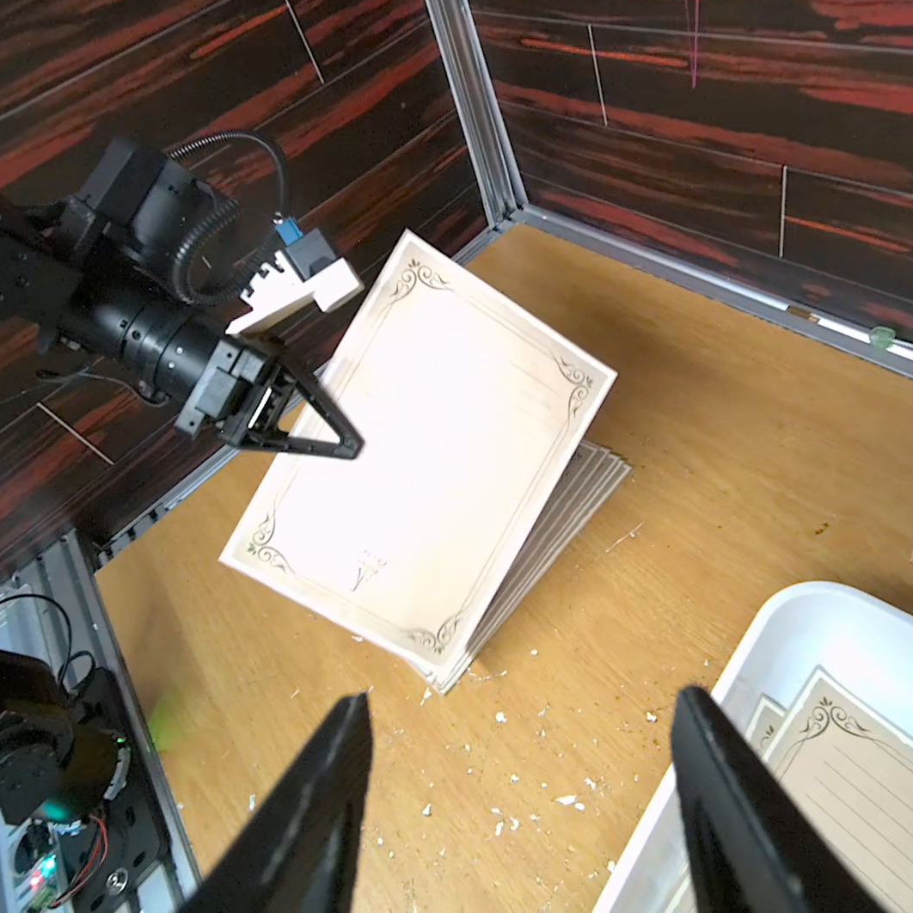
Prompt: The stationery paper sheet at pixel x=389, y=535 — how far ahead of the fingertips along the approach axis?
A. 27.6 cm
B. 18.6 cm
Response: A.

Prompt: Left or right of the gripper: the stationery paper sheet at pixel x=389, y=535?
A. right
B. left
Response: B.

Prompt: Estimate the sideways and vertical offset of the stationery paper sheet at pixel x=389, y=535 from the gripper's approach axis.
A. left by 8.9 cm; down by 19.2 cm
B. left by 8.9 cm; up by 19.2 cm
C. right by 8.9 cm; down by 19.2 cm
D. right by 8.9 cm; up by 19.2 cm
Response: A.

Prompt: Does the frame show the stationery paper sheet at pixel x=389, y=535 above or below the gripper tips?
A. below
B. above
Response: B.

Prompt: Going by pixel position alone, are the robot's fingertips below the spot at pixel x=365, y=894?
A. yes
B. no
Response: B.

